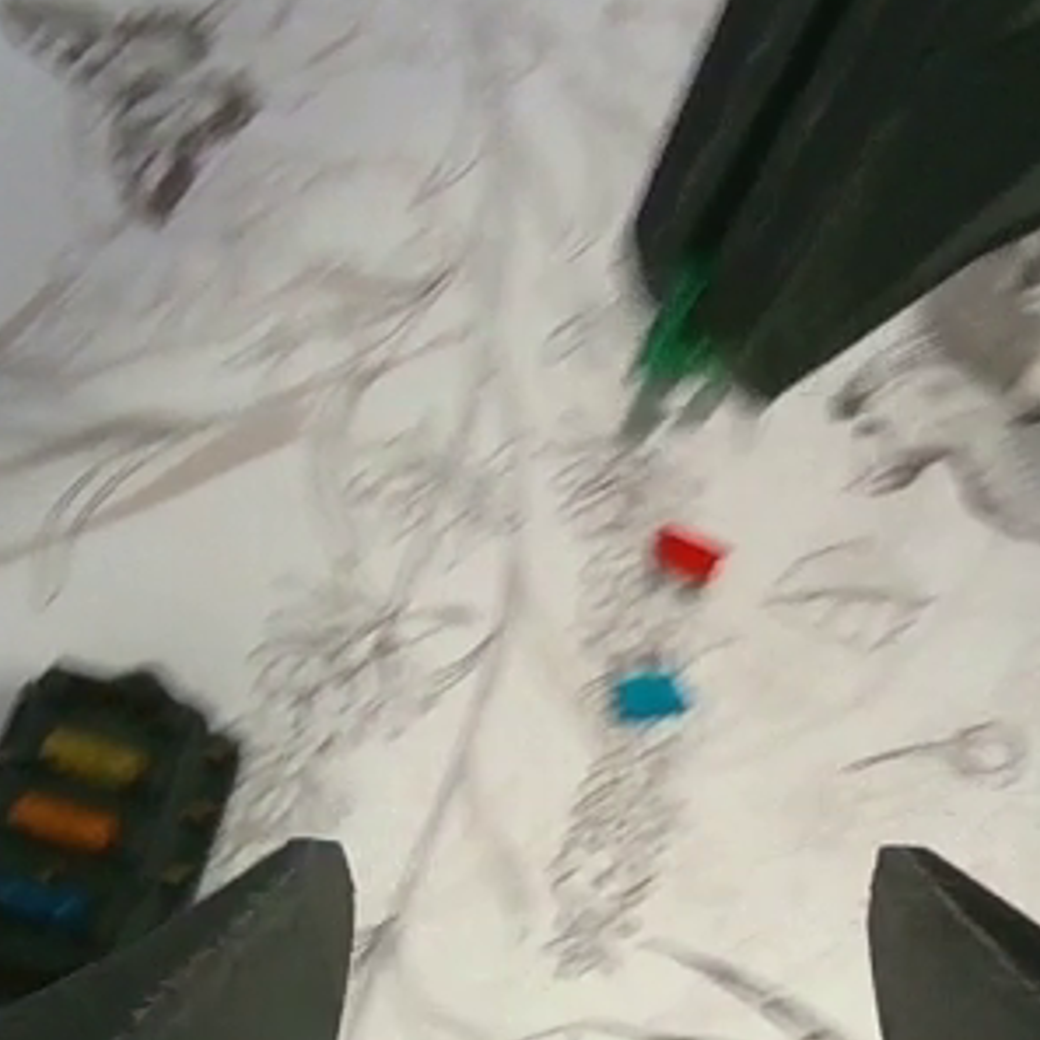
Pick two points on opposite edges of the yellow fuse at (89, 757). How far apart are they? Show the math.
Actual size ≈ 2.1 cm
Endpoints: (43, 744), (144, 773)
Size in the image = √((144 − 43)² + (773 − 744)²) = 105 px
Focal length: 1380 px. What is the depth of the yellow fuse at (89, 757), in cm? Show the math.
Depth = focal length × actual size / size in the image = 1380 × 2.1 / 105 = 27.6 cm
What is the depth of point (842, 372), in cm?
42.8
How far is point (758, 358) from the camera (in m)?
0.12
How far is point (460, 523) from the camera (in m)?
0.37
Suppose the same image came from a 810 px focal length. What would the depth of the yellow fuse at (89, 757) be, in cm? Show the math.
Depth = focal length × actual size / size in the image = 810 × 2.1 / 105 = 16.2 cm
